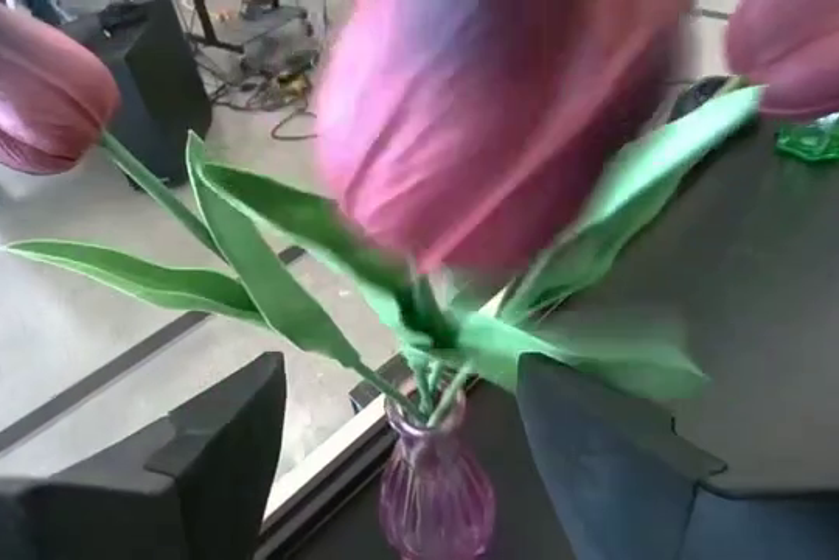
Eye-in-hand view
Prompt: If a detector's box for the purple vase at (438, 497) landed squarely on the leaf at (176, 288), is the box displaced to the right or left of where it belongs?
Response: left

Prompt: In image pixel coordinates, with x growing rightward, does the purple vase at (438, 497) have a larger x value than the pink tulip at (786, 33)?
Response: no

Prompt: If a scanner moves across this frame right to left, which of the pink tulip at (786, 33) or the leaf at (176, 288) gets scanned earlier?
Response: the pink tulip

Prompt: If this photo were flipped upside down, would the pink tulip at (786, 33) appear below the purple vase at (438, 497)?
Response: yes

